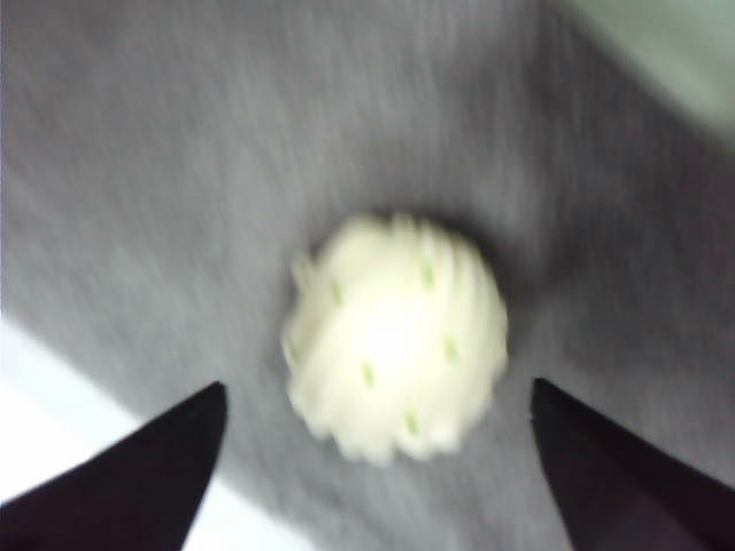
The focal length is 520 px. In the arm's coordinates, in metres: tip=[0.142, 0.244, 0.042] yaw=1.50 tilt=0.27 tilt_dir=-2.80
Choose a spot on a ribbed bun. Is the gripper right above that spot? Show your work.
Ribbed bun: at (396, 335)
Spot straight below the gripper: (380, 398)
Error right in the picture ≈ 0.004 m
Error up in the picture ≈ 0.017 m
Picture right, in the arm's axes = (cos(yaw), sin(yaw)) = (cos(1.50), sin(1.50)) = (0.071, 0.997)
Picture up, in the arm's axes = (-sin(yaw), cos(yaw)) = (-0.997, 0.071)
Move = error right × picture right + error up × picture up = 0.004 × (0.071, 0.997) + 0.017 × (-0.997, 0.071) = (-0.017, 0.005) m
Goal = tip + move = (0.142, 0.244) + (-0.017, 0.005) = (0.125, 0.249) m
Distance to move = √((-0.017)² + 0.005²) = 0.018 m
Lined up (within 0.02 m)? 0.018 < 0.02, so yes
